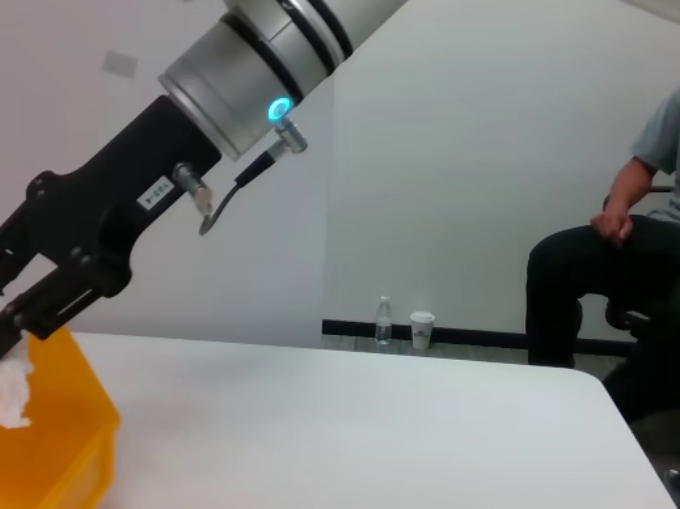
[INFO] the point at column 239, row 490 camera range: 20.6 in
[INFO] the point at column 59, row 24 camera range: 29.0 in
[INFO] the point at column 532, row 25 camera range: 97.9 in
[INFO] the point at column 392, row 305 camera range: 110.7 in
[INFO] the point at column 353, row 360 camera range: 29.5 in
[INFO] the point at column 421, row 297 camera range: 110.6 in
